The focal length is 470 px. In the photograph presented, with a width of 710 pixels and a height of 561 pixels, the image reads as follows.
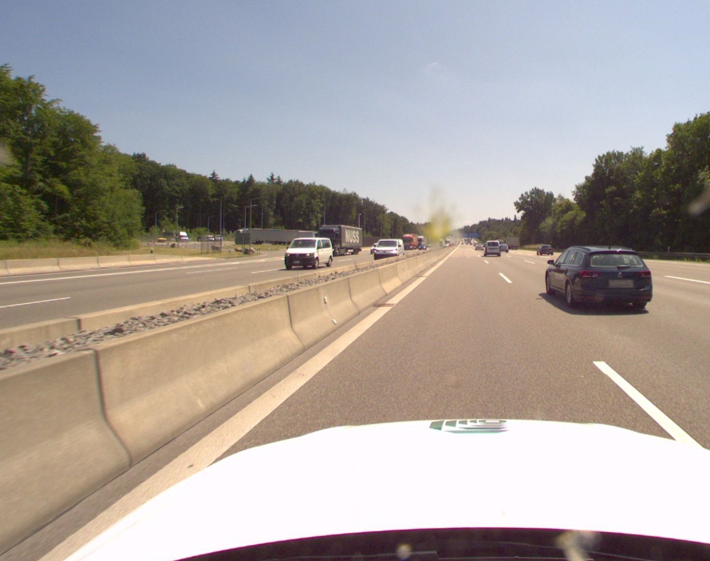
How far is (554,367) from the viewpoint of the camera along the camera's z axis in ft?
18.0

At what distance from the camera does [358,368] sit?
20.4ft

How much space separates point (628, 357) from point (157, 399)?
17.3 ft

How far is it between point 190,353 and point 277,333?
1.94m

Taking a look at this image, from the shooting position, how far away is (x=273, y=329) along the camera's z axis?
6.62 m

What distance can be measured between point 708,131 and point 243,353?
5289cm

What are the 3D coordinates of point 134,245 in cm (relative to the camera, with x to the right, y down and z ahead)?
(-3086, -545, 7858)

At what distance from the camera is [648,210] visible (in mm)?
54598

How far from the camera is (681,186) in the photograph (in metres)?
48.3

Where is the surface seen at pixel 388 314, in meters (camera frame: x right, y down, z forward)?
(0.83, 0.73, 10.49)

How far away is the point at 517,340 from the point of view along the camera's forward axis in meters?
7.16

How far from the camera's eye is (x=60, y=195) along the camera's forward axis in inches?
3263

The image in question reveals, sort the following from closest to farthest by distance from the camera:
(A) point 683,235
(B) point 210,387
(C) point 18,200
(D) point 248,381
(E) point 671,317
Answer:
(B) point 210,387 < (D) point 248,381 < (E) point 671,317 < (A) point 683,235 < (C) point 18,200

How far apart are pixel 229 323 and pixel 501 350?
3.56m

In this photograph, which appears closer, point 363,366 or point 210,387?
point 210,387

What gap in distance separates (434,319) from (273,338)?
13.4 feet

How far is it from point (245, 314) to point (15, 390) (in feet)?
9.07

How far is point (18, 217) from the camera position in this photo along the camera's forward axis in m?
66.1

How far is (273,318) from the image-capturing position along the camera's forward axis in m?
6.65

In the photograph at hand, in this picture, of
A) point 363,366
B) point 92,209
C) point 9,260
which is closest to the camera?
point 363,366

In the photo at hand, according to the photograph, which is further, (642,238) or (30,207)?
(30,207)

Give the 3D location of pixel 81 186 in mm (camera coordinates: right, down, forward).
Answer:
(-41491, -15153, 85773)
